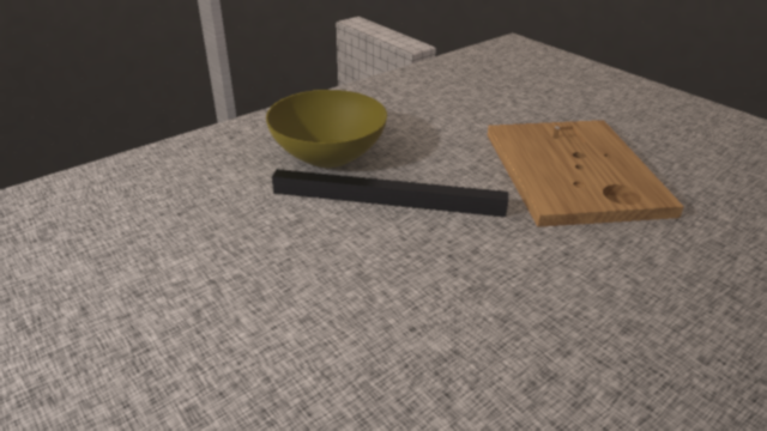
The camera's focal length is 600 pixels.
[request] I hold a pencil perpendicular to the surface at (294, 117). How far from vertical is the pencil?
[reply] roughly 56 degrees
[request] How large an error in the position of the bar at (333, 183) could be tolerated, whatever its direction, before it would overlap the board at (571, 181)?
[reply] roughly 0.022 m
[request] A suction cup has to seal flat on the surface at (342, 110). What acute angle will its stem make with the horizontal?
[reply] roughly 33 degrees
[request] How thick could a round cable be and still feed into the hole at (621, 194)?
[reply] roughly 0.039 m
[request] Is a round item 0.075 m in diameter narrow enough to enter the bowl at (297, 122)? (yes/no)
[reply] yes
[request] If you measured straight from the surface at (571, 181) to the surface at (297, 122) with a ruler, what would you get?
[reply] roughly 0.325 m
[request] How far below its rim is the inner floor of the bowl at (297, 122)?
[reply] roughly 0.050 m
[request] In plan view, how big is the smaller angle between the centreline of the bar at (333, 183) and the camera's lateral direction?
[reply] roughly 9 degrees
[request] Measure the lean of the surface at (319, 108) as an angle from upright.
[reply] roughly 31 degrees
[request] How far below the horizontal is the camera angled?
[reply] roughly 35 degrees
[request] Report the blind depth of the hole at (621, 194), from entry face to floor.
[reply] roughly 0.013 m
